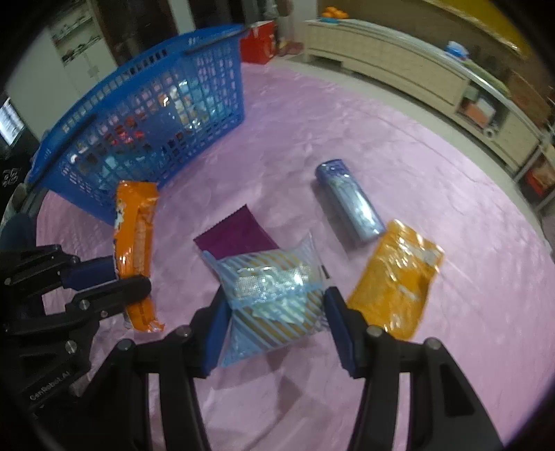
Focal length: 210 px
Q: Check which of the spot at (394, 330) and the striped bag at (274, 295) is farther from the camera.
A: spot at (394, 330)
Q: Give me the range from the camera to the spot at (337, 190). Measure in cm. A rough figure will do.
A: 16
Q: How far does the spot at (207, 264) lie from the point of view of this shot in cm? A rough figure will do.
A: 17
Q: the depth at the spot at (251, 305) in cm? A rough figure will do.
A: 10
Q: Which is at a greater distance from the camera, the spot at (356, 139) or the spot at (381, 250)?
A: spot at (356, 139)
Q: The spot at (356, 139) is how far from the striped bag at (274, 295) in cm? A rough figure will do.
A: 20
